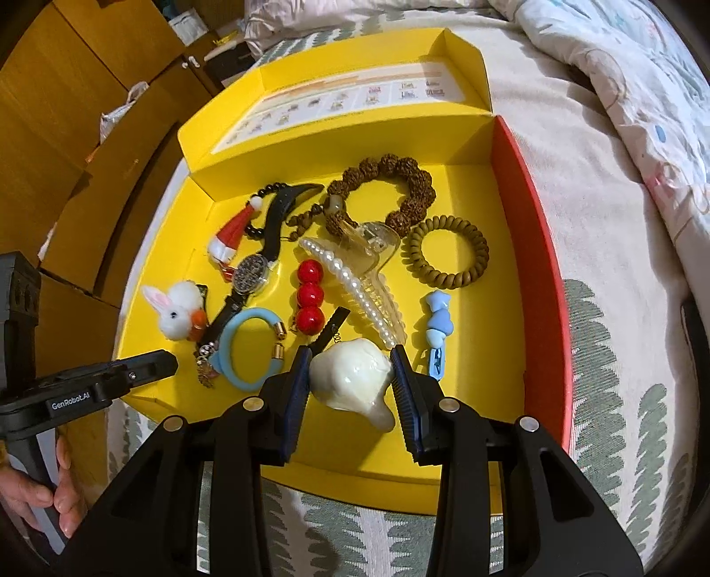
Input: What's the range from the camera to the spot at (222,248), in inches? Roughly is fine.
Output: 9
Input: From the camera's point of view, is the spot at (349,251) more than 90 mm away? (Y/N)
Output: Y
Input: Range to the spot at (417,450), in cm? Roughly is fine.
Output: 7
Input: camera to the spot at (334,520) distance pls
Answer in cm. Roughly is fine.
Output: 14
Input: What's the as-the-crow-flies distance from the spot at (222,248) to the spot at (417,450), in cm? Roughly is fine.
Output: 23
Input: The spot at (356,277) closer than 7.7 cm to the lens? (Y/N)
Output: N
